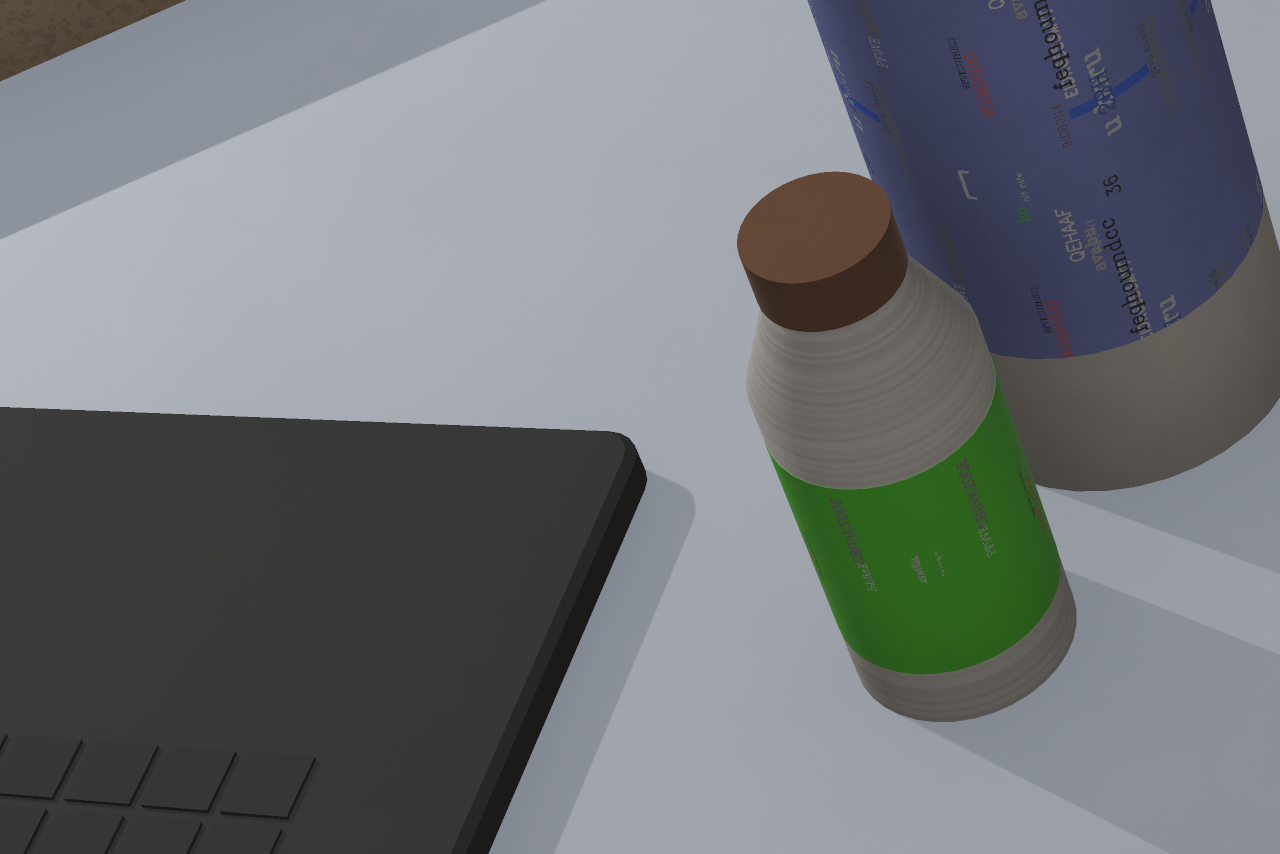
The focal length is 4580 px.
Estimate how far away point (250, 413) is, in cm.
105.4
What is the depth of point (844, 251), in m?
0.85
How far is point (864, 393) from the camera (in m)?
0.86
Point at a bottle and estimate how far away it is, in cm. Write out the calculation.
Position in the image: (899, 457)
Edges: (782, 486), (1007, 405)
Size in the image = √((1007 − 782)² + (486 − 405)²) = 239 px
Physical size ≈ 4.6 cm
Distance from the camera = focal length × physical size / size in the image = 4580 × 4.6 / 239 = 88.2 cm
